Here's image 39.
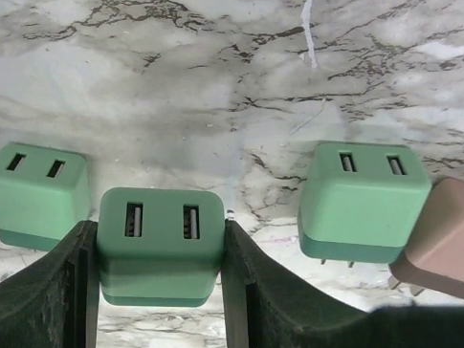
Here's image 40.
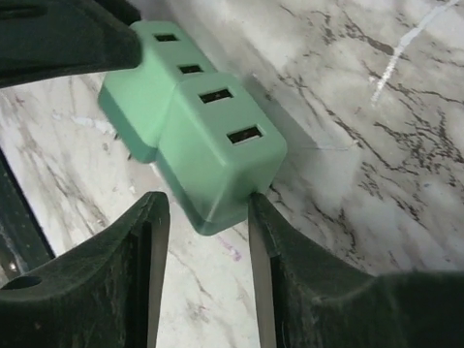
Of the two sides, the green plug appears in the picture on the left.
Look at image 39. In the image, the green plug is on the left.
